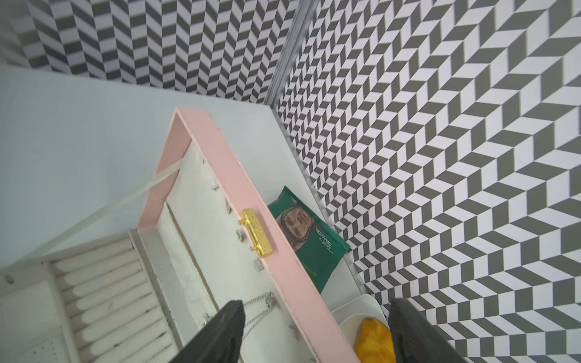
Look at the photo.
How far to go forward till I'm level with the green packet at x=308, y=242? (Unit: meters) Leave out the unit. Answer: 0.287
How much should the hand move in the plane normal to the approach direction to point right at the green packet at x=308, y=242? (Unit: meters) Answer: right: 0.009, down: 0.209
